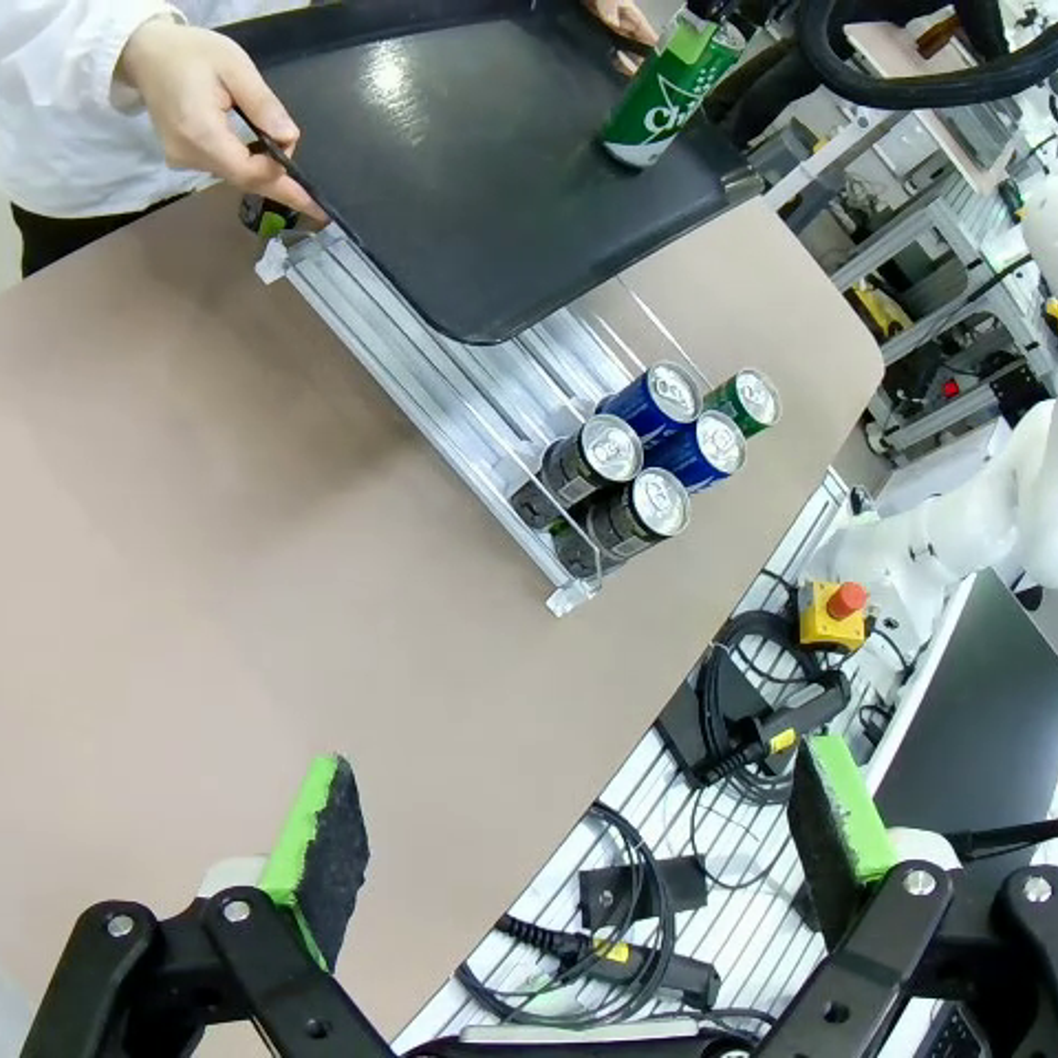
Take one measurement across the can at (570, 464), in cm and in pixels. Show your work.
Real size ≈ 4.7 cm
Edge pixels: (558, 442), (590, 497)
Size in the image = √((590 - 558)² + (497 - 442)²) = 64 px
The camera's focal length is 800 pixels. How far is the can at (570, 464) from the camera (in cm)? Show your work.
Depth = focal length × real size / size in the image = 800 × 4.7 / 64 = 58.8 cm
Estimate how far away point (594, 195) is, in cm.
57.0
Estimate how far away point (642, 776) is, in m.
0.809
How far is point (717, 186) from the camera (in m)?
0.662
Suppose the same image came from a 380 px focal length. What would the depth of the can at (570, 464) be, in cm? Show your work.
Depth = focal length × real size / size in the image = 380 × 4.7 / 64 = 27.9 cm
